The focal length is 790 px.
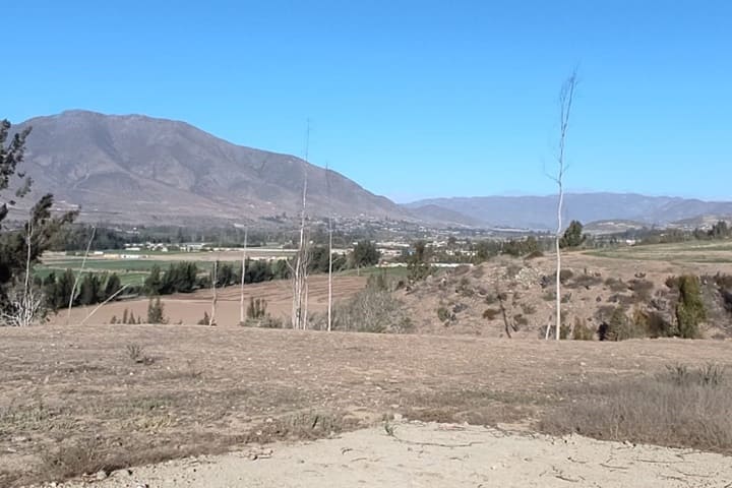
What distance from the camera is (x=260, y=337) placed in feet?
53.2

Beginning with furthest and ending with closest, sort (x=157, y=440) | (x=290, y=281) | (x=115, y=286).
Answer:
(x=115, y=286), (x=290, y=281), (x=157, y=440)

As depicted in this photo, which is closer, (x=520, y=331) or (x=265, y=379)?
(x=265, y=379)

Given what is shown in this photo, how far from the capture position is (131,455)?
21.7ft

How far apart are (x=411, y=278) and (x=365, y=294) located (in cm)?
796

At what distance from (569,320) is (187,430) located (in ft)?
94.5

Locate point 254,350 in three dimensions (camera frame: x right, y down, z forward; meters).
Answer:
(-1.98, 1.89, 14.16)

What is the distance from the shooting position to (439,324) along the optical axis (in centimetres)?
3766

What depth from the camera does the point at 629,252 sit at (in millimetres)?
48562

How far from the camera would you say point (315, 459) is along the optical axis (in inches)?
265

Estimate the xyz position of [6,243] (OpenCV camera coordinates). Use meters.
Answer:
(-14.80, -0.02, 32.72)

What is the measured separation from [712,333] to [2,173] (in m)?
29.2

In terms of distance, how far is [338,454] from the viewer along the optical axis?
6.87 meters

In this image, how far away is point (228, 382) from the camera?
10.7 m

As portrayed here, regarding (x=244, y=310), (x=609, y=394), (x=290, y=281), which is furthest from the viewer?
(x=244, y=310)

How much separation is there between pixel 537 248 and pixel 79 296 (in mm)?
28929

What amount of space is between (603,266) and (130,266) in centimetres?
4787

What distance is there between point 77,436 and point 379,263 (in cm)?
6481

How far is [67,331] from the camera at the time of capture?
1608 cm

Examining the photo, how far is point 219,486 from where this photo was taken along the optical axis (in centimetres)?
588

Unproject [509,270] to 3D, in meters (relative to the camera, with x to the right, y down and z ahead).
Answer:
(7.71, 1.44, 42.59)

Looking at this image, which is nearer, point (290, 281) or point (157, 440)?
point (157, 440)

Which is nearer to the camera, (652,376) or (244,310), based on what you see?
(652,376)
